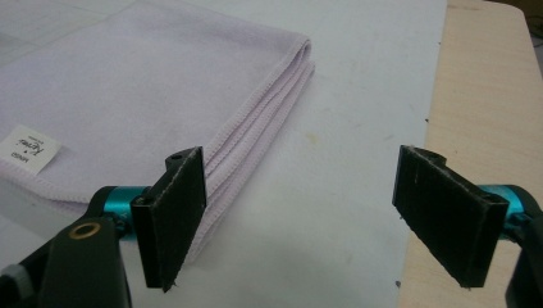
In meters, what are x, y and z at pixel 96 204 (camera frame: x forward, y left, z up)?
(0.076, 0.048, -0.014)

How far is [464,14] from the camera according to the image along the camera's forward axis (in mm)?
369

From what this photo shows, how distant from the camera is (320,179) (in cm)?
17.3

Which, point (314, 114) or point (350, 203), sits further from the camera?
point (314, 114)

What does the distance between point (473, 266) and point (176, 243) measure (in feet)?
0.246

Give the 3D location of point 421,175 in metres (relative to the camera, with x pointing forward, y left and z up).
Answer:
(0.084, -0.045, -0.006)

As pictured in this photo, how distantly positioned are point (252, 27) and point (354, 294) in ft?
0.640

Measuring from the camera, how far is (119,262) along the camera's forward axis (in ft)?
0.172

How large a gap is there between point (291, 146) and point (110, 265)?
14.7 centimetres

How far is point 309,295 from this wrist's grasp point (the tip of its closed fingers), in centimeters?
6.3

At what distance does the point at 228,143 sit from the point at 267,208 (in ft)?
0.141

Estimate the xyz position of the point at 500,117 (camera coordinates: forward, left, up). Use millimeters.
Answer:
(239, -199, 31)

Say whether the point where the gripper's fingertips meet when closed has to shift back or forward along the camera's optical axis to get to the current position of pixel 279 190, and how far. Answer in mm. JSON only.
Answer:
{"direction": "forward", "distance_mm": 55}

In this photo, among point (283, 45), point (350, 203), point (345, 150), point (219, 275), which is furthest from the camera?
point (283, 45)

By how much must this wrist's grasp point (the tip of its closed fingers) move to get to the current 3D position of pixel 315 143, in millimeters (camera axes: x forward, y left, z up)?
(79, -22, 14)

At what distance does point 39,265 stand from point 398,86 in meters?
0.248

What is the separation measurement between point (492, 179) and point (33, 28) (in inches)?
17.62

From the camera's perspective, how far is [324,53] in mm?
266

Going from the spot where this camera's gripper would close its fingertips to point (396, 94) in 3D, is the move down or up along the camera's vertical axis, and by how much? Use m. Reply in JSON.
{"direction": "up", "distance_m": 0.055}

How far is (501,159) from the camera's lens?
0.684 ft

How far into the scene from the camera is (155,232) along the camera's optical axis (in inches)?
2.53

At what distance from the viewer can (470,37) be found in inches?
12.95

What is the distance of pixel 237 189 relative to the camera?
0.167 m

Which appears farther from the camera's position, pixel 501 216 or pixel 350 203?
pixel 350 203

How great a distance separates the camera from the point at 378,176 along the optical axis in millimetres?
174

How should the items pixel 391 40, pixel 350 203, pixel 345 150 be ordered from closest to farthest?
pixel 350 203 < pixel 345 150 < pixel 391 40
